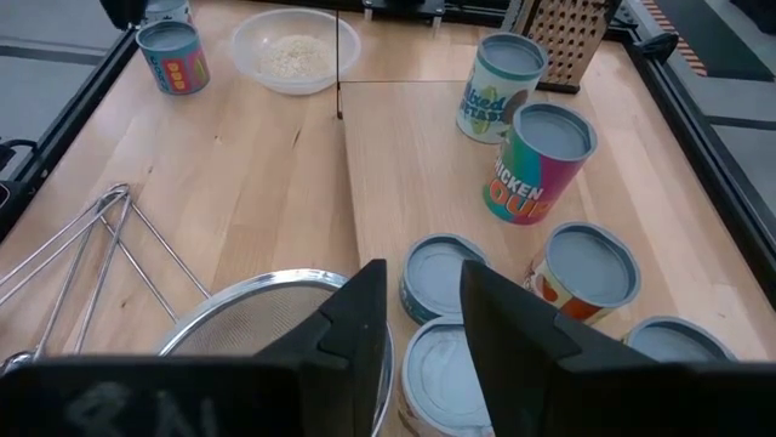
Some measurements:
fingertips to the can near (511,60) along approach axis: 29.5cm
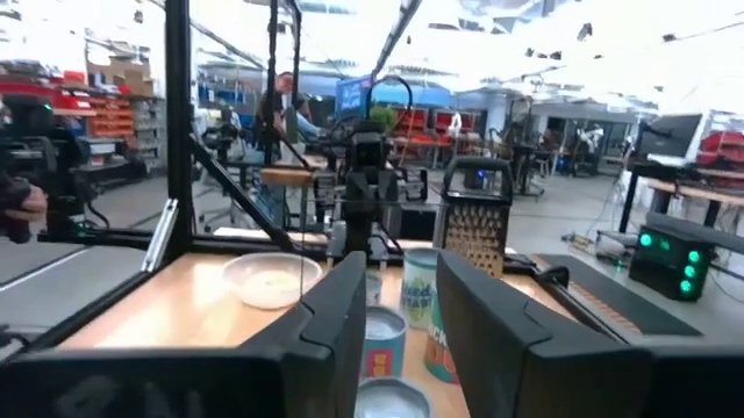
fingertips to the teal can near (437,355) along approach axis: 20.5cm
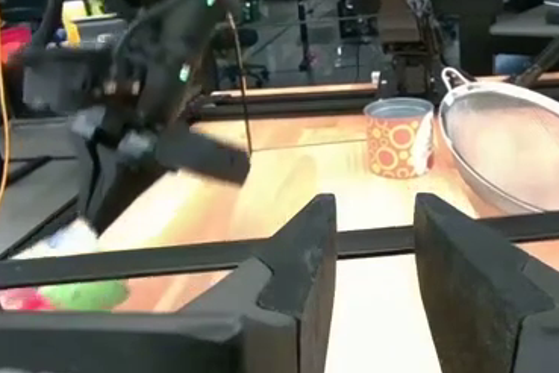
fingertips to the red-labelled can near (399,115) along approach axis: 33.1cm
